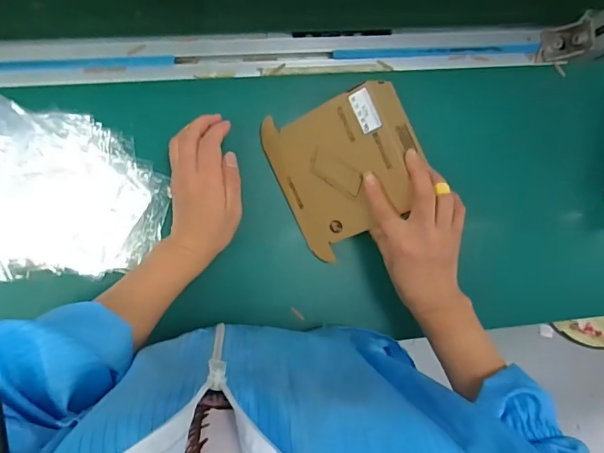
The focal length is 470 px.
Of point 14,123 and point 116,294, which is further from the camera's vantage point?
point 14,123

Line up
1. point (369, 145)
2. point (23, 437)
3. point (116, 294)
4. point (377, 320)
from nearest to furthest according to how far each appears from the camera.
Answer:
point (23, 437)
point (116, 294)
point (369, 145)
point (377, 320)

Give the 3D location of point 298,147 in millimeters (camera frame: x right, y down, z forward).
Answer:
(-3, -81, 479)

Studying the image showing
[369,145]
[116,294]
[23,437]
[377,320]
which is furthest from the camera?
[377,320]

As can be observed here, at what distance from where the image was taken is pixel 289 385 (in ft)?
0.91

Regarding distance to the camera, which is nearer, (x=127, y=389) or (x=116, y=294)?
(x=127, y=389)

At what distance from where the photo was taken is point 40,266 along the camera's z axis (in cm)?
46.8

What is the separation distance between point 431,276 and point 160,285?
24.5cm

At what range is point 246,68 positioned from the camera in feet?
1.64

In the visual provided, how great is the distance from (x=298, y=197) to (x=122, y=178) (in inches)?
7.16

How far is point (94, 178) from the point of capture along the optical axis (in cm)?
47.2

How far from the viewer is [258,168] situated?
1.621 feet

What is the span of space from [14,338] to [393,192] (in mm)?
329

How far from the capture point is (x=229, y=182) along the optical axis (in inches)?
17.24

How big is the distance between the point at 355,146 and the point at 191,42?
0.21 m

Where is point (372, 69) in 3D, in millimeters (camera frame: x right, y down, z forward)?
(80, -178, 528)

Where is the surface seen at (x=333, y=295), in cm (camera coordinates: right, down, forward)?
(3.4, 7.4, 50.2)

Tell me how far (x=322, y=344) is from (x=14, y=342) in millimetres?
223

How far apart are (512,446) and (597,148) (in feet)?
1.63

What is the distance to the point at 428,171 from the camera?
438mm

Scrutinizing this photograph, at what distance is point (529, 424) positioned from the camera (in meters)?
0.38

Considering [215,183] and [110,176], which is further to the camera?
[110,176]

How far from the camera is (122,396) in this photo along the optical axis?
0.844 feet
